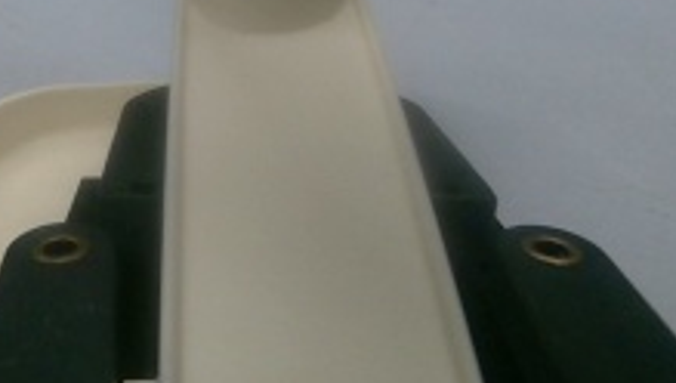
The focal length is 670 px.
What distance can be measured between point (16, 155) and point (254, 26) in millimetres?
120

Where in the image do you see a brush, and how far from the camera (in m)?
(297, 294), 0.071 m

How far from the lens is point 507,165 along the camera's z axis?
19.5 cm

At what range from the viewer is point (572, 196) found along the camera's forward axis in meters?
0.186

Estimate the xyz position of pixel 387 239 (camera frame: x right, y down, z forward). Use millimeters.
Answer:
(5, 5, 77)

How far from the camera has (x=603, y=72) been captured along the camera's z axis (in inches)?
8.65

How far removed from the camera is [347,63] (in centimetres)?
9.7

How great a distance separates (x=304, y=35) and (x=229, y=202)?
0.036 m

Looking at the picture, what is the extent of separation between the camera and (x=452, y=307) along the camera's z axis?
2.84 inches

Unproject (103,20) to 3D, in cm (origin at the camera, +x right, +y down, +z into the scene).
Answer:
(-9.7, -7.1, 26.4)

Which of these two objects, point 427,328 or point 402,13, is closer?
point 427,328

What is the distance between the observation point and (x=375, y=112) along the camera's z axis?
91mm

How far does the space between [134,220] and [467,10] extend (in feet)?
0.644

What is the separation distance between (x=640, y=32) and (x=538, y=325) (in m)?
0.194

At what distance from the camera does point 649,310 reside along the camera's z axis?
7.1 cm

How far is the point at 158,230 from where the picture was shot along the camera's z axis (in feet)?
0.257

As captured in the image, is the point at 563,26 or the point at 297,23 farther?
the point at 563,26

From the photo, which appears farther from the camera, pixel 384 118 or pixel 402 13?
pixel 402 13
